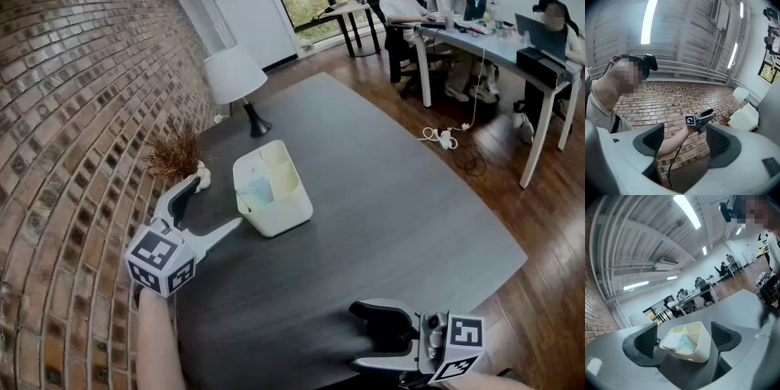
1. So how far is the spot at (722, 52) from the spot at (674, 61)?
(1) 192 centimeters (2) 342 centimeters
(1) 192 centimeters
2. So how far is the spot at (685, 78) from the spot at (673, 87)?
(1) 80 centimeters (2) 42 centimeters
(1) 80 centimeters
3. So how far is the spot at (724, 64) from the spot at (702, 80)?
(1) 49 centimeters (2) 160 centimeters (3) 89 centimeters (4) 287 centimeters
(2) 160 centimeters
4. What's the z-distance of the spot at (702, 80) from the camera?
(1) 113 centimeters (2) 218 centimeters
(2) 218 centimeters
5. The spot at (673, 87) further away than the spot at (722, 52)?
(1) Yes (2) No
(2) No
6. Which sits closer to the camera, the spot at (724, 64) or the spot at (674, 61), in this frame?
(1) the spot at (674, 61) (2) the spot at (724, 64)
(1) the spot at (674, 61)
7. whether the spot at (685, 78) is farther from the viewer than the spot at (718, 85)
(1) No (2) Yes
(1) No
